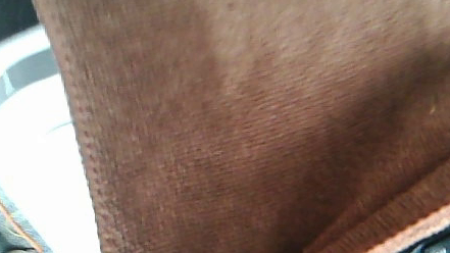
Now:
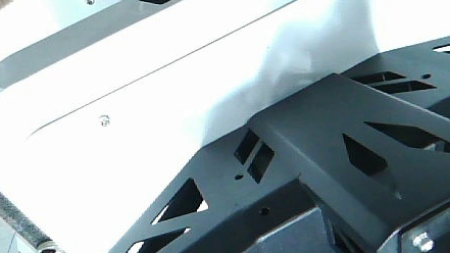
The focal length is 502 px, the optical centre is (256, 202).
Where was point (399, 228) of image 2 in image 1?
[423, 243]
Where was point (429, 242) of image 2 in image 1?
out of view
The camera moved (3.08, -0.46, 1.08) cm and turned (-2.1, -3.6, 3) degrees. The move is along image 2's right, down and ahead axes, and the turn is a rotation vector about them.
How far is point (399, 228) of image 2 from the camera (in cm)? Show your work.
Same point in image 1: (423, 243)
Lens distortion: small
With the camera's turn undone = (423, 243) rotated by (2.1, 3.6, -3) degrees = (460, 215)
Shift in x = 460 - 399 = 61 px
Pixels from centre = 460 - 256 = 204 px
Depth = (focal length · move right - pixels from centre · move ahead) / shift = (502 · 3.08 - 204 · 1.08) / 61 = (1546.16 - 220.32) / 61 = 1325.84 / 61 = 21.7 cm
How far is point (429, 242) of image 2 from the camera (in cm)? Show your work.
Same point in image 1: out of view, so can't triangulate
Estimated depth ≈ 22.8 cm
